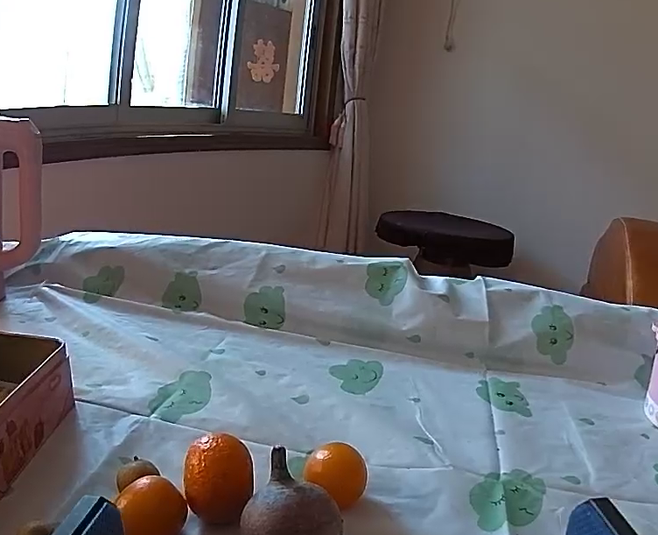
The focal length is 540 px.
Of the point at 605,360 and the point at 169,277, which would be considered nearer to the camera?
the point at 605,360

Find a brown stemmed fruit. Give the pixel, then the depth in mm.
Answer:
(291, 524), 212 mm

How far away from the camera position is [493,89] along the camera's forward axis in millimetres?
2432

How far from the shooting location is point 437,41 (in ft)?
8.25

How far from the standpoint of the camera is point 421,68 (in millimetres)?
2574

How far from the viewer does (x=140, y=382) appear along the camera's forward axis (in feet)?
1.30

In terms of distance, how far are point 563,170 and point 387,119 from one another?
914 millimetres

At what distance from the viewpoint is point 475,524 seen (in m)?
0.27

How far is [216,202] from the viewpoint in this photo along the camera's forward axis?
1964mm

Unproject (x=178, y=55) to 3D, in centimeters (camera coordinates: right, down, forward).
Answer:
(-53.7, -77.9, 179.3)

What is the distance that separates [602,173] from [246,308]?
2244 mm

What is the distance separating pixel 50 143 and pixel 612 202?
7.458ft

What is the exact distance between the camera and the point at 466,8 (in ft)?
7.93

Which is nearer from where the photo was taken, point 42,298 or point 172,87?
point 42,298

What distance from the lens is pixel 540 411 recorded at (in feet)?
1.33

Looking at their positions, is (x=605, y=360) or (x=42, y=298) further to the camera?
(x=42, y=298)

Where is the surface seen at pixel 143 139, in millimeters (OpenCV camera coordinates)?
(-579, -413, 1590)

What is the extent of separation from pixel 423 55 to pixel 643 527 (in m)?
2.62

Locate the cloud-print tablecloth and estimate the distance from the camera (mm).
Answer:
(513,409), 404 mm
